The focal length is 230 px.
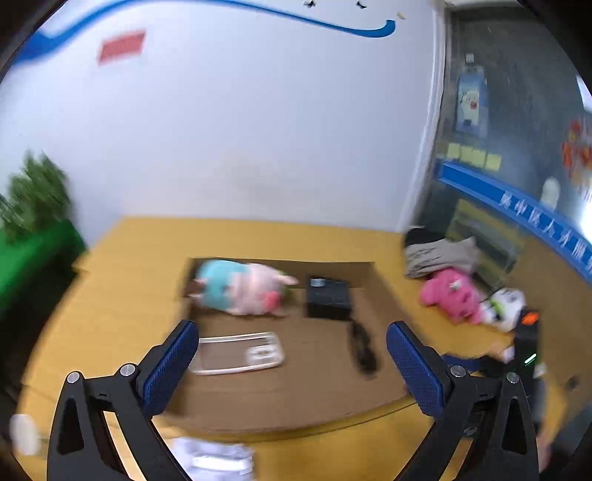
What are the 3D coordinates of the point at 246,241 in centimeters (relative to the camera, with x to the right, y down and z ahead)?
(-14.8, -4.4, 72.5)

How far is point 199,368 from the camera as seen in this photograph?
311mm

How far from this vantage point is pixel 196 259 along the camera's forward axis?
1.470 feet

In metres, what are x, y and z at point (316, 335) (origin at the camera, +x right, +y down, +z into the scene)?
(0.048, 0.158, 0.428)

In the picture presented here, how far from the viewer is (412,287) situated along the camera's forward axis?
0.652 m

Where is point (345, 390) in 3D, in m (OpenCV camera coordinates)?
(0.088, 0.225, 0.324)

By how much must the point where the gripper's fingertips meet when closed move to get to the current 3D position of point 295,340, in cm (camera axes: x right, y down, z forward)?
(0.7, 12.6, 27.8)

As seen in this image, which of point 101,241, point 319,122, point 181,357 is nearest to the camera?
point 181,357

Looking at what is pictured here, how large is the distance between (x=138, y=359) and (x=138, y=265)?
30.4 cm

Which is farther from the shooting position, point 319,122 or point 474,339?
point 319,122

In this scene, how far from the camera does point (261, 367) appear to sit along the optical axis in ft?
1.099

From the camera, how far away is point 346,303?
45.9 centimetres

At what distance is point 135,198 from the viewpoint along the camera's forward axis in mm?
740

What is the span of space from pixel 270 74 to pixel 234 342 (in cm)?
83.5

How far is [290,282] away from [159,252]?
0.411 m

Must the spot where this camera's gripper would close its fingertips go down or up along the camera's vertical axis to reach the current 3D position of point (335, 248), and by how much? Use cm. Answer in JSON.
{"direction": "up", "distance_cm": 6.1}

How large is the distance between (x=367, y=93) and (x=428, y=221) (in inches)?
27.63

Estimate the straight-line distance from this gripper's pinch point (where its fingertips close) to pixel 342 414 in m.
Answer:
0.274

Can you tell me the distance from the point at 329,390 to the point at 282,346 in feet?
0.386

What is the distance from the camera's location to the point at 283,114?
71.3cm

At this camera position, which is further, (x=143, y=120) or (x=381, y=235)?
(x=381, y=235)

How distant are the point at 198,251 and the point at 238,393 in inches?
17.43

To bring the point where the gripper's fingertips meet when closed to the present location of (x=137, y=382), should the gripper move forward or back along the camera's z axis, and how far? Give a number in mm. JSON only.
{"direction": "back", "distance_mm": 73}

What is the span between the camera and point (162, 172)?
2.370ft

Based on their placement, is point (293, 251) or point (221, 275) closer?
point (221, 275)

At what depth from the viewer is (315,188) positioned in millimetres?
897

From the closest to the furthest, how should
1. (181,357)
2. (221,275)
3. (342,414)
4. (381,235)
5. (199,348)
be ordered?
(181,357) → (342,414) → (199,348) → (221,275) → (381,235)
